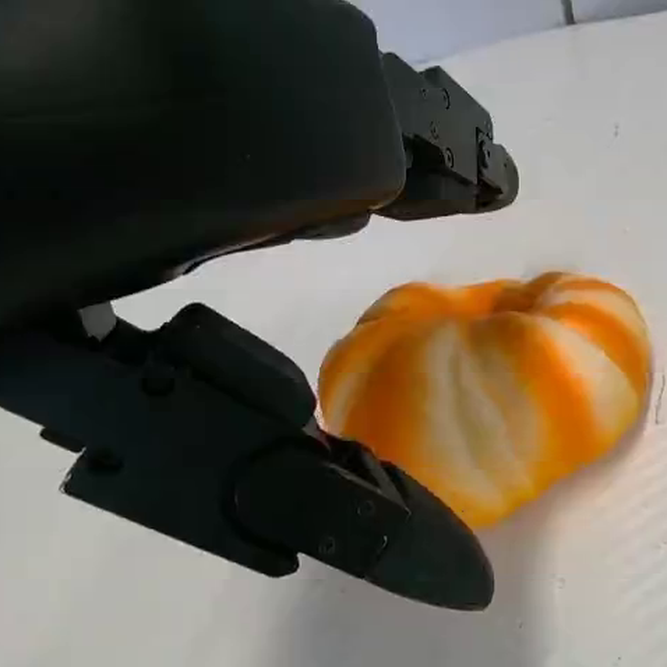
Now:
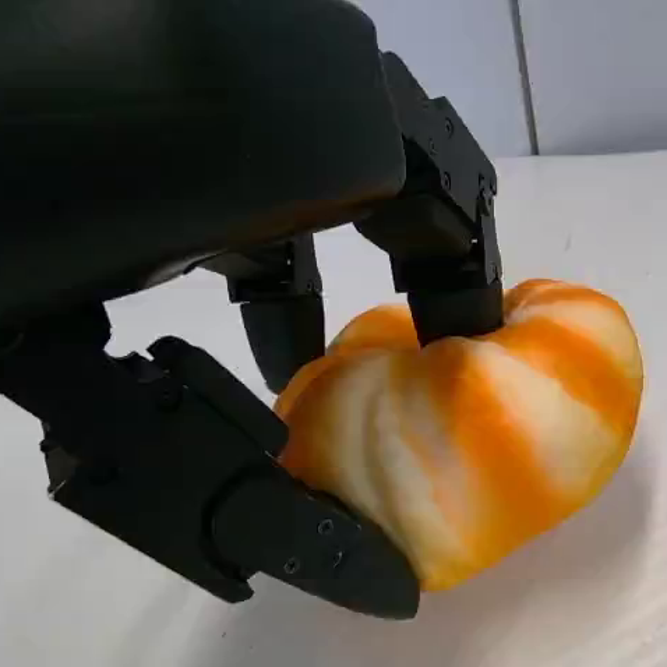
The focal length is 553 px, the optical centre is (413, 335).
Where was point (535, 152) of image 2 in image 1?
[570, 21]
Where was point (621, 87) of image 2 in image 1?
out of view
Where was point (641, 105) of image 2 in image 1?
out of view
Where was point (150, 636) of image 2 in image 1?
[254, 579]
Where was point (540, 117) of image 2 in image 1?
out of view
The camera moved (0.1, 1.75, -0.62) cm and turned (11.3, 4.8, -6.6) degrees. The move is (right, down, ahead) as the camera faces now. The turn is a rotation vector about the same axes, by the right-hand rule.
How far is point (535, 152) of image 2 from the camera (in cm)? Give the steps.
Same point in image 1: (570, 21)
Lens distortion: too large to triangulate
Estimated depth ≈ 50.4 cm
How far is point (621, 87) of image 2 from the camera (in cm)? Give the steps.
Same point in image 1: out of view, so can't triangulate
Estimated depth ≈ 43.4 cm
